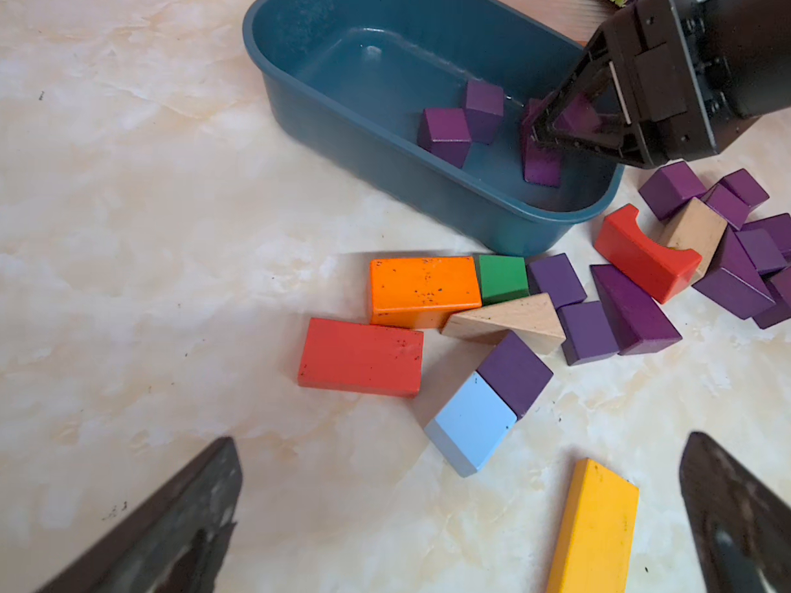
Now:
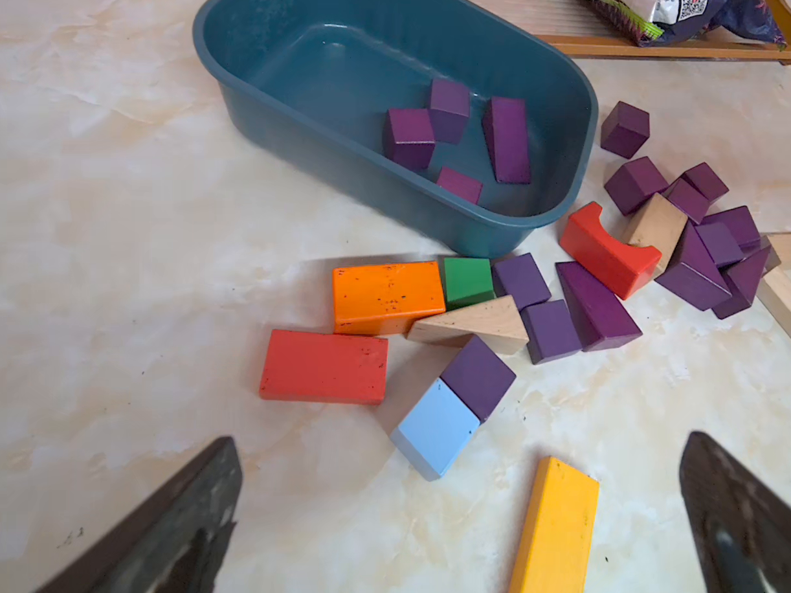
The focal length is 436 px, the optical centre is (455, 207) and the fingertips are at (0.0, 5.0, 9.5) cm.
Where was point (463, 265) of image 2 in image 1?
[498, 262]
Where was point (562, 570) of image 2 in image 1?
[601, 575]
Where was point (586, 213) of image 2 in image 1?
[622, 215]
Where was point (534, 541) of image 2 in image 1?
[572, 544]
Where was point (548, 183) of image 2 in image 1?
[583, 183]
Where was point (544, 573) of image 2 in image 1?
[582, 577]
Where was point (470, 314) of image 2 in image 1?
[506, 310]
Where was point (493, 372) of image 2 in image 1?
[529, 368]
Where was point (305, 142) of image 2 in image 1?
[346, 136]
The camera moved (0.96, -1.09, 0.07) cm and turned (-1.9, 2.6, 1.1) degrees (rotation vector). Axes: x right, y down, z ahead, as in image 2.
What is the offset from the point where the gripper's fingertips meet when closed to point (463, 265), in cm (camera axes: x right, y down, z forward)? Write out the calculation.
In image 1: (498, 262)
Lens distortion: small
With the camera's turn undone = (498, 262) rotated by (1.9, -2.6, -1.1) degrees = (479, 247)
Parallax in y = 247 − 265 = -18 px
Pixels from centre = 247 − 207 = 40 px
Depth = (focal length × move down − pixels from centre × move ahead) ÷ parallax = (436 × (-1.09) − 40 × 0.07) ÷ (-18) = (-475.24 − 2.8) ÷ (-18) = -478.04 ÷ (-18) = 26.6 cm
Right of the camera ≈ 0.5 cm
Down from the camera ≈ 3.3 cm
Offset = (right, down, depth) − fingertips = (0.5, 3.3, 26.6) − (0.0, 5.0, 9.5) = (0.5, -1.7, 17.1) cm
Between the fingers? no
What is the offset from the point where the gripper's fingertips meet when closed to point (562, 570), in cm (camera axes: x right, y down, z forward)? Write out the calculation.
In image 1: (601, 575)
Lens distortion: small, but non-square pixels can throw off triangulation
Depth by eye ≈ 20.2 cm
Right of the camera ≈ 5.0 cm
Down from the camera ≈ 15.8 cm
Offset = (right, down, depth) − fingertips = (5.0, 15.8, 20.2) − (0.0, 5.0, 9.5) = (5.0, 10.8, 10.7) cm
Between the fingers? no
